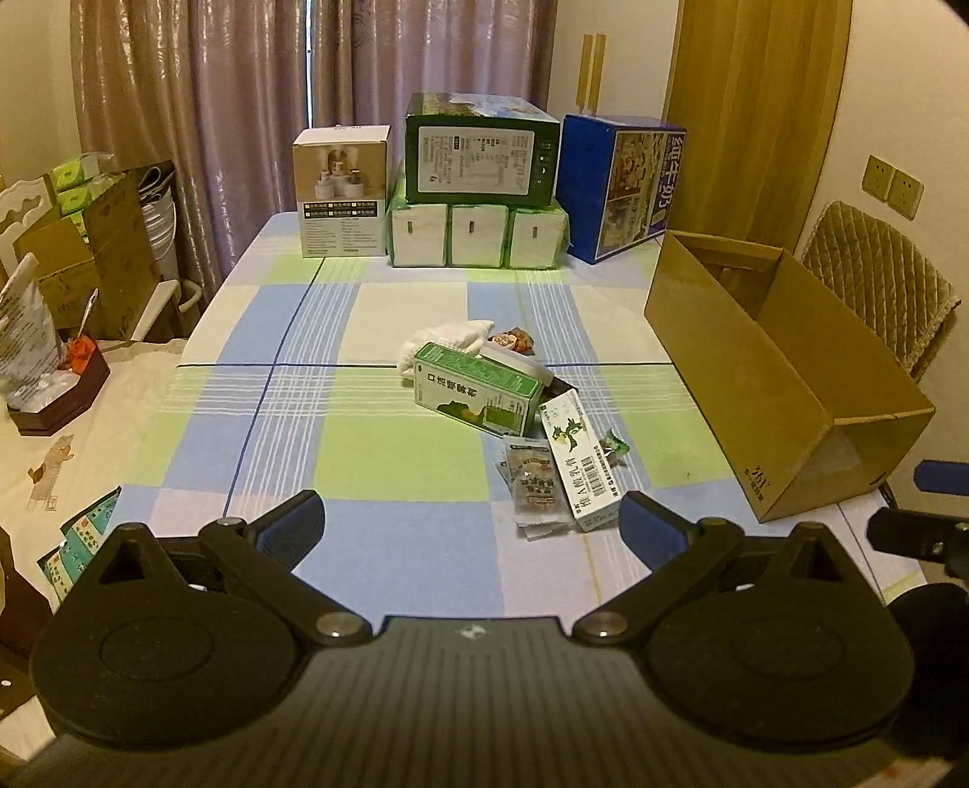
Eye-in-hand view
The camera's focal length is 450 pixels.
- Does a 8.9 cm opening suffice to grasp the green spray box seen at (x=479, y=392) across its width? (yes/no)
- Yes.
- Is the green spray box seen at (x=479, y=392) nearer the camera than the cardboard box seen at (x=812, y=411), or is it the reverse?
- The cardboard box.
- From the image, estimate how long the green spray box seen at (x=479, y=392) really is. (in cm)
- ~11.5 cm.
